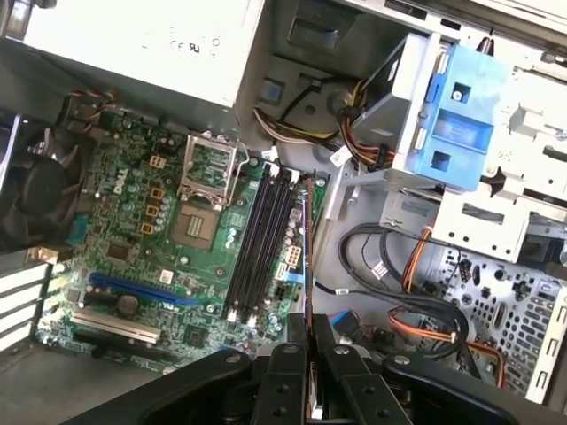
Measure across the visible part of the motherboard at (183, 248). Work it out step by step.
True span ≈ 24.6 cm
Endpoints: (156, 370), (210, 135)
Span in pixels = √((210 - 156)² + (370 - 135)²) = 241 px
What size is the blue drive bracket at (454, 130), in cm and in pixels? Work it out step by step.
True span ≈ 8.2 cm
Endpoints: (439, 182), (478, 52)
Span in pixels = √((478 - 439)² + (182 - 52)²) = 136 px
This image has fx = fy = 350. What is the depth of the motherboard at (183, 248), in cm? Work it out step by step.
Distance = focal length · true span / span in pixels = 350 · 24.6 / 241 = 35.7 cm
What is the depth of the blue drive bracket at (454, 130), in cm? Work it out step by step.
Distance = focal length · true span / span in pixels = 350 · 8.2 / 136 = 21.1 cm
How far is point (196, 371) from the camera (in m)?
0.099
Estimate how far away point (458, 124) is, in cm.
21.7
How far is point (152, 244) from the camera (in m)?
0.355
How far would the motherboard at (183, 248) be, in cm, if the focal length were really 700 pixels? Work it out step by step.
Distance = focal length · true span / span in pixels = 700 · 24.6 / 241 = 71.5 cm
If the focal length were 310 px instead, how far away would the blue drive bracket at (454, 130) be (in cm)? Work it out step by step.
Distance = focal length · true span / span in pixels = 310 · 8.2 / 136 = 18.7 cm
